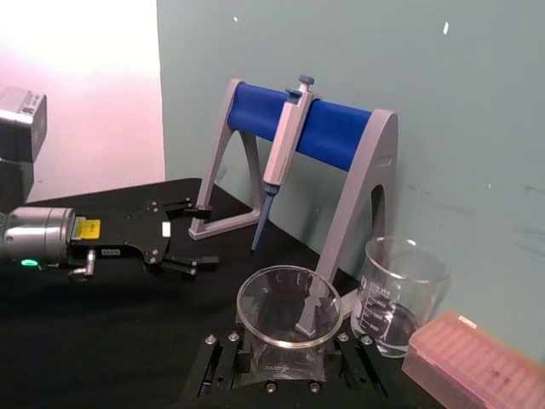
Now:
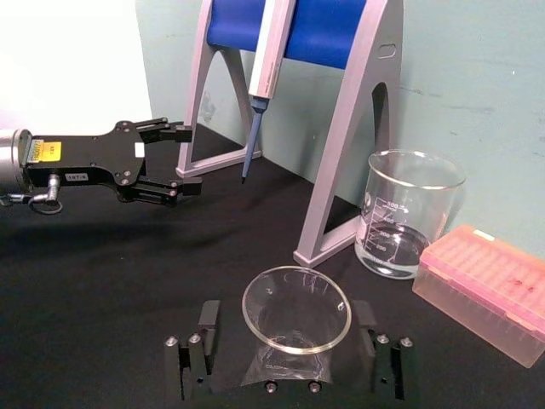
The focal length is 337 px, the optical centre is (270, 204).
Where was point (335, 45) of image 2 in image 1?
[340, 151]
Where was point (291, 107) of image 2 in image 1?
[298, 181]
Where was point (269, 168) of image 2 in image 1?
[274, 234]
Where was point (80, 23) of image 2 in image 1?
[111, 84]
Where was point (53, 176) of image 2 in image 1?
[91, 251]
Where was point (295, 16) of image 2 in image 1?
[307, 120]
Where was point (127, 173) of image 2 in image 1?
[154, 251]
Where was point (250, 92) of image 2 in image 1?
[265, 178]
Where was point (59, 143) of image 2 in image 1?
[98, 221]
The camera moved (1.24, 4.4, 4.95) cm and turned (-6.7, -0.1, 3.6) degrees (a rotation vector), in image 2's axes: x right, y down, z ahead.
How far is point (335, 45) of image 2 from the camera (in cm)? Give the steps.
In image 1: (340, 151)
Lens distortion: small
Corrected for the turn = (340, 151) rotated by (6.7, 0.1, -3.6) degrees = (338, 105)
Shift in y = 105 - 45 = 60 px
Pixels from centre = 105 - 204 = -99 px
Depth = (focal length * move down - pixels from centre * move ahead) / shift = (337 * 4.4 - (-99) * 4.95) / 60 = (1482.8 - (-490.05)) / 60 = 1972.85 / 60 = 32.9 cm
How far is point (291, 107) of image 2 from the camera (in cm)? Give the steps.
In image 1: (298, 181)
Lens distortion: small
Corrected for the turn = (298, 181) rotated by (6.7, 0.1, -3.6) degrees = (296, 139)
Shift in y = 139 - 107 = 32 px
Pixels from centre = 139 - 204 = -65 px
Depth = (focal length * move down - pixels from centre * move ahead) / shift = (337 * 4.4 - (-65) * 4.95) / 32 = (1482.8 - (-321.75)) / 32 = 1804.55 / 32 = 56.4 cm
